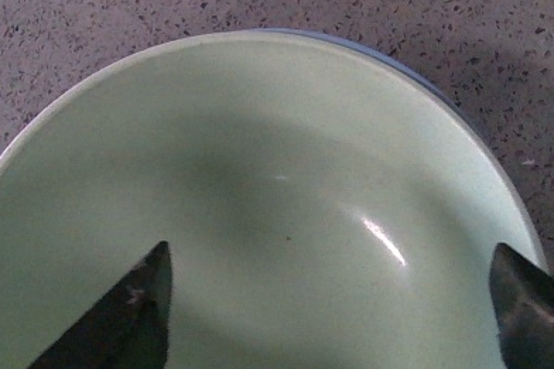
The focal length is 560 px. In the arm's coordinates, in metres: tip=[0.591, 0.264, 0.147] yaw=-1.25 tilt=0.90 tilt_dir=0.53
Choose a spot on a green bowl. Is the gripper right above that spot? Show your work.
Green bowl: pixel (332, 209)
Where the gripper would land: (367, 294)
Offset right in the image ~ -0.010 m
Offset up in the image ~ 0.029 m
Image right, in the arm's axes = (cos(yaw), sin(yaw)) = (cos(-1.25), sin(-1.25)) = (0.315, -0.949)
Image up, in the arm's axes = (-sin(yaw), cos(yaw)) = (0.949, 0.315)
Move = offset right * image right + offset up * image up = -0.010 * (0.315, -0.949) + 0.029 * (0.949, 0.315) = (0.024, 0.019) m
New position = tip + move = (0.591, 0.264) + (0.024, 0.019) = (0.615, 0.283) m
Distance to move = sqrt(0.024**2 + 0.019**2) = 0.031 m
Lined up (within 0.02 m)? 0.031 >= 0.02, so no
